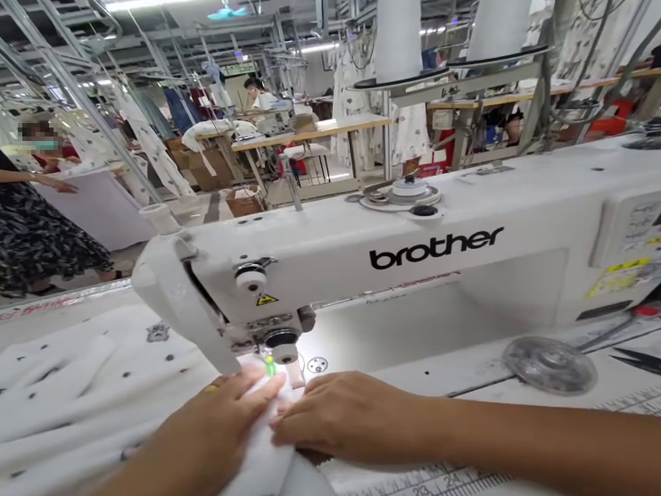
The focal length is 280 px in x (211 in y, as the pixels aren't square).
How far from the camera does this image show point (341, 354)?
302 mm

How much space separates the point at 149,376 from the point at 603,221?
445 millimetres

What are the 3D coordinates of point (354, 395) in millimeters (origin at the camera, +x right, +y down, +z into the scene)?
(17, 144, 195)

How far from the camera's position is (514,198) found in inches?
7.25

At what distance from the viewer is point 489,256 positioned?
0.642 ft

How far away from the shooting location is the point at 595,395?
234mm

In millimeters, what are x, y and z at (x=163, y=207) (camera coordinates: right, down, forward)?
(-100, -31, 164)

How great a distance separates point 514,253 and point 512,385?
0.177 meters

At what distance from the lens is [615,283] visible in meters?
0.266

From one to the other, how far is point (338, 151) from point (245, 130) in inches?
37.05

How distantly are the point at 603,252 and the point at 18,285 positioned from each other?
2424 mm

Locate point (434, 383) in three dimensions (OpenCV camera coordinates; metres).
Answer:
(0.101, 0.176, 0.262)

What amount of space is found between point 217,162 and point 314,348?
3.638 metres

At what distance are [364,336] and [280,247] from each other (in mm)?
221

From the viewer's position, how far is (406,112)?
2.239 m

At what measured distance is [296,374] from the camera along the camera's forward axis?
0.285 metres

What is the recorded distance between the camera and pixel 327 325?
0.342 m

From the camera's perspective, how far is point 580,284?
0.829 feet
